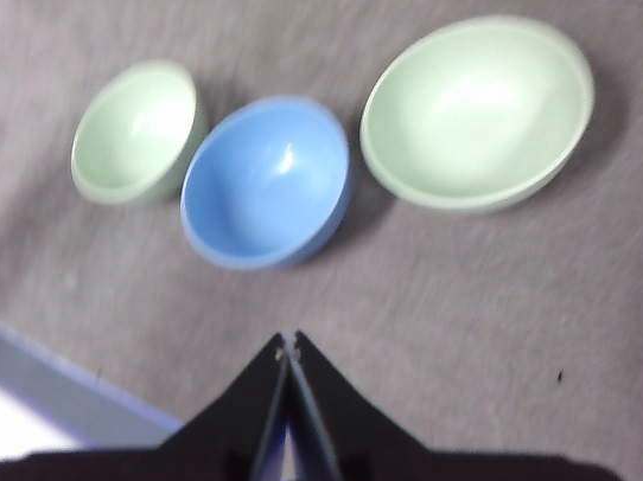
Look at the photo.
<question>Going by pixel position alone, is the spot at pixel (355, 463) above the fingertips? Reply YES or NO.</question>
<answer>NO.</answer>
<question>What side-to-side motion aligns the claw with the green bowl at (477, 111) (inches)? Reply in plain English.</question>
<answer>For the fingers to line up with the green bowl at (477, 111), the hand should shift 5.4 inches right.</answer>
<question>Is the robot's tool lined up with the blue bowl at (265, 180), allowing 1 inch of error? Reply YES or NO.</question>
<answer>NO</answer>
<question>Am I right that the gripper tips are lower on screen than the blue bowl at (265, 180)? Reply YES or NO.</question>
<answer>YES.</answer>
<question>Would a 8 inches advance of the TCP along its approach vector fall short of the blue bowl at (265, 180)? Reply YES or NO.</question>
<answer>YES</answer>
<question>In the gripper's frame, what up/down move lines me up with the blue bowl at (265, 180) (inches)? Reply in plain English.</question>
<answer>The up/down move of the end effector in its own frame that lines it up with the blue bowl at (265, 180) is 1.7 inches down.</answer>
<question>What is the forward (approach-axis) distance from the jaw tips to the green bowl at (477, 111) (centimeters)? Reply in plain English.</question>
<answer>The approach depth from the fingertips to the green bowl at (477, 111) is about 28.1 centimeters.</answer>
